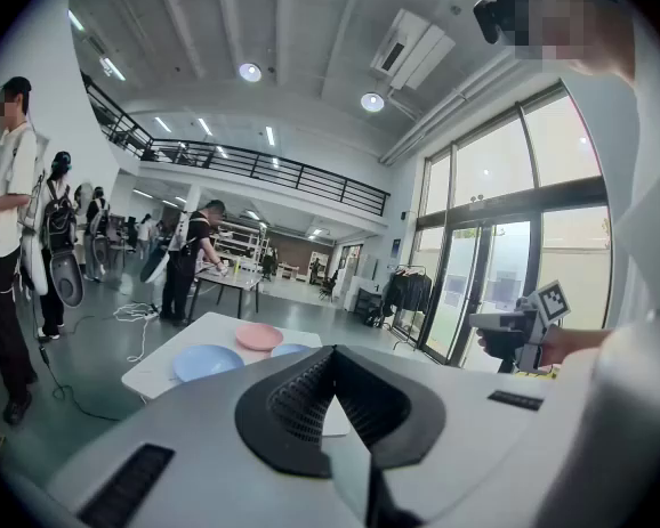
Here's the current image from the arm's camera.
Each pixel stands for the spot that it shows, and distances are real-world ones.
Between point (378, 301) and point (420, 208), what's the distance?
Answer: 8.2 feet.
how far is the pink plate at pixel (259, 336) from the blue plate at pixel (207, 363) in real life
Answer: 1.1 feet.
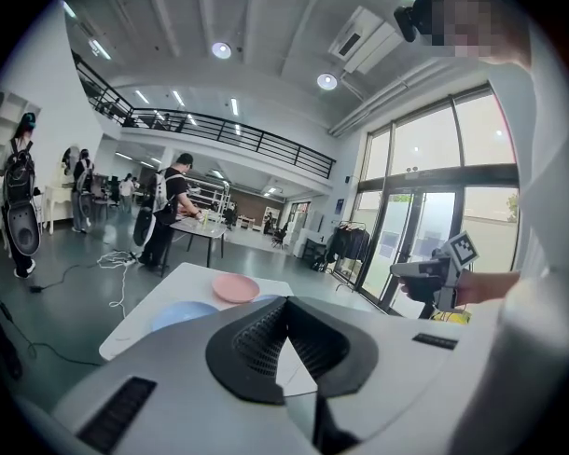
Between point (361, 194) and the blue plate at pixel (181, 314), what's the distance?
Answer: 14.0 feet.
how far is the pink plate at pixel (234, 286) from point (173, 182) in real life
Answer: 5.1 feet.
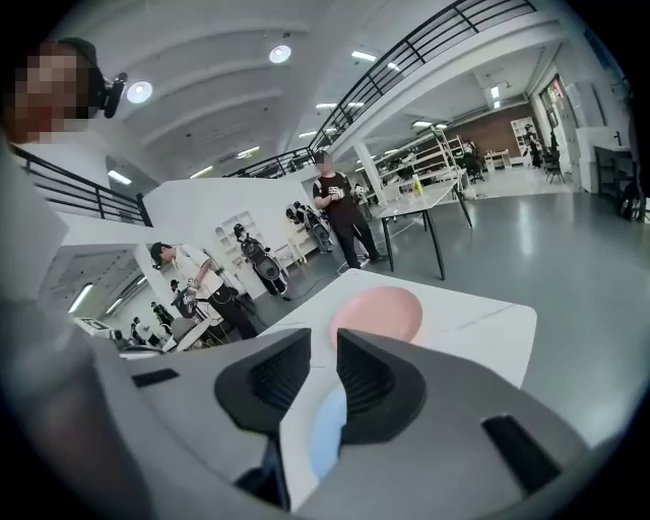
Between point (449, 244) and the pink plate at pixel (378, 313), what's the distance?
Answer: 6.4 feet.
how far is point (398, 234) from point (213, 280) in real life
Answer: 9.8 feet.
